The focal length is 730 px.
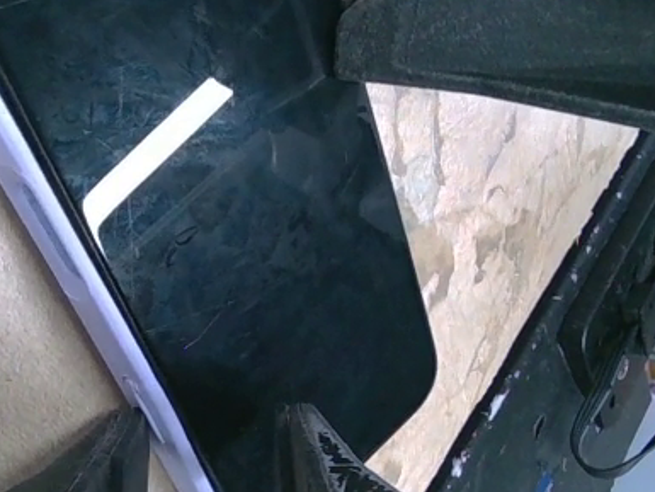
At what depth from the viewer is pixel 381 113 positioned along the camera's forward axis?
199 mm

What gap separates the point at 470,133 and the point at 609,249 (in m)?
0.117

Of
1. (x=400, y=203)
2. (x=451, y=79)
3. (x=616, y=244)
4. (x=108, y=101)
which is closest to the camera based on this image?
(x=108, y=101)

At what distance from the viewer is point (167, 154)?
0.131 meters

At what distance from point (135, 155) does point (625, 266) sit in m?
0.248

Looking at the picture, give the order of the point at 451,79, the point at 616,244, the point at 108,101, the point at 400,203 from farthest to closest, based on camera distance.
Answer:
the point at 616,244, the point at 400,203, the point at 451,79, the point at 108,101

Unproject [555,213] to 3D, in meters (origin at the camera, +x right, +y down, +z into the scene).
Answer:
(0.085, -0.012, 0.289)

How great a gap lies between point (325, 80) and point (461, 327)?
0.386 feet

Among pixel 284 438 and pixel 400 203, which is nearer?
pixel 284 438

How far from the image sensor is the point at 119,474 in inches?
4.26

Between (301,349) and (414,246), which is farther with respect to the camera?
(414,246)

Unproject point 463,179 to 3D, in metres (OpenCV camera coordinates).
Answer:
(0.042, -0.020, 0.235)

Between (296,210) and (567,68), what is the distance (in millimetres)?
58

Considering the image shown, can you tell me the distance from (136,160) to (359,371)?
82 millimetres

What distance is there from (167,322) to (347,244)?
0.170 ft

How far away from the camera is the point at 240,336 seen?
0.493 ft

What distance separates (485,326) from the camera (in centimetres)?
26.0

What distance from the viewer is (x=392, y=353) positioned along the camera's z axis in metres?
0.190

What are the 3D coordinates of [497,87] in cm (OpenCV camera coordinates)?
(3.2, -3.0, 14.5)

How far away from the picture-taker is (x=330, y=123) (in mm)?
161

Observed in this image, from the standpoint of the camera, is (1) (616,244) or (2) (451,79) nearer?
(2) (451,79)

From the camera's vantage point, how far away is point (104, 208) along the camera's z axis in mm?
123

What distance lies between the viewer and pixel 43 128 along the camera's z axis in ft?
0.373
